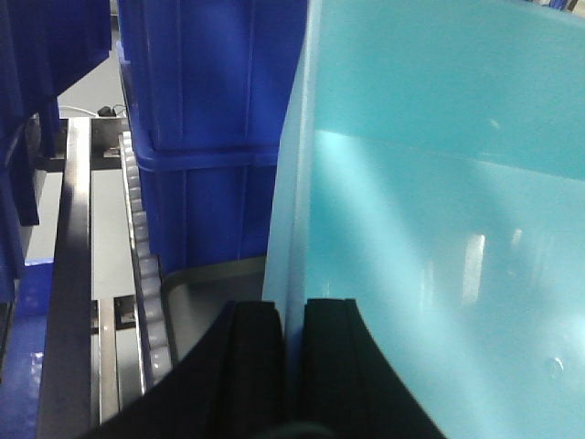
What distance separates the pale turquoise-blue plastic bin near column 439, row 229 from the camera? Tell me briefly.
Maybe 239 mm.

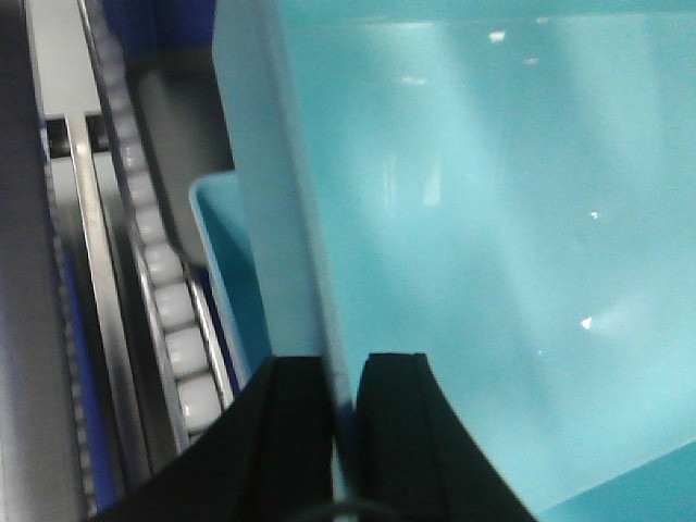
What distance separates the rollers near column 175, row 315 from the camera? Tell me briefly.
Maybe 384 mm.

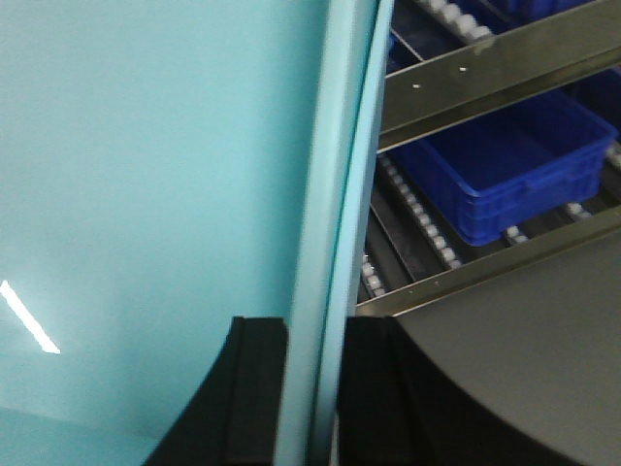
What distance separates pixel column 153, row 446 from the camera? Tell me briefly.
Maybe 199 mm.

